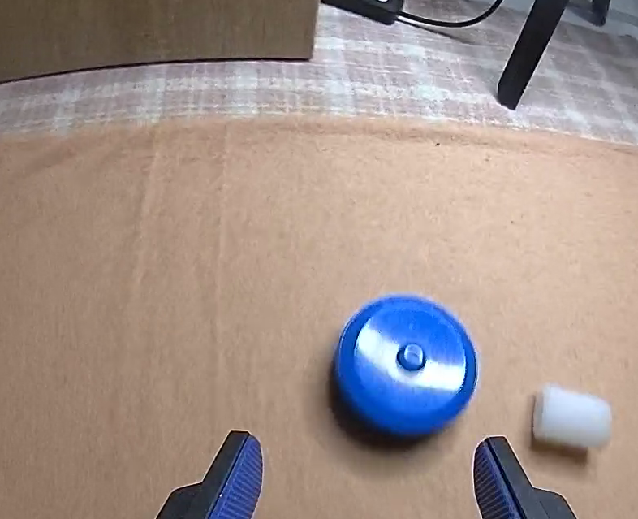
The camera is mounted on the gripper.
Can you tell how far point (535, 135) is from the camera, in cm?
Around 25.1 cm
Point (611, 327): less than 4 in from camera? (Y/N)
N
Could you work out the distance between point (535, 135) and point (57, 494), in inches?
Around 11.0 in
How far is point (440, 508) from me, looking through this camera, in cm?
Around 15.3 cm
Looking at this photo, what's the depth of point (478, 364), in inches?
Around 7.1 in
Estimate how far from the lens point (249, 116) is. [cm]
Around 24.1 cm
